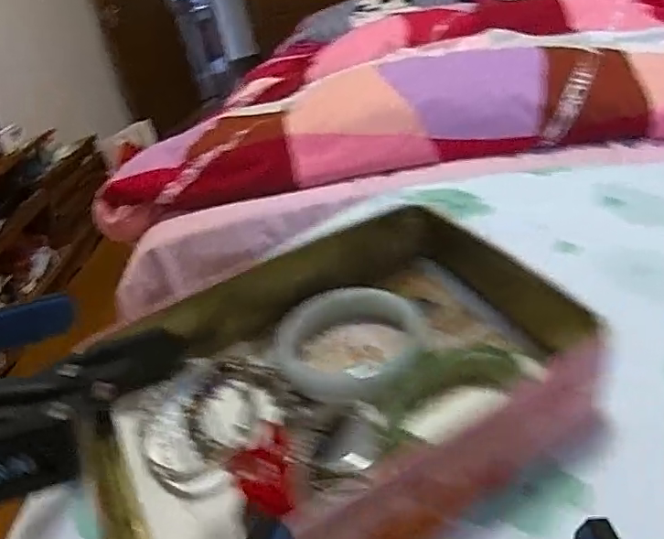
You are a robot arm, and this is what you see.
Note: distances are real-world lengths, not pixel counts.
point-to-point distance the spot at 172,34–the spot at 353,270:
3984 mm
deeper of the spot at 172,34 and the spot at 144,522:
The spot at 172,34
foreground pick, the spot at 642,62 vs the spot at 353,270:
The spot at 353,270
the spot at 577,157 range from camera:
759 mm
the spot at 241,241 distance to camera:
845 mm
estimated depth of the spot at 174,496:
218 mm
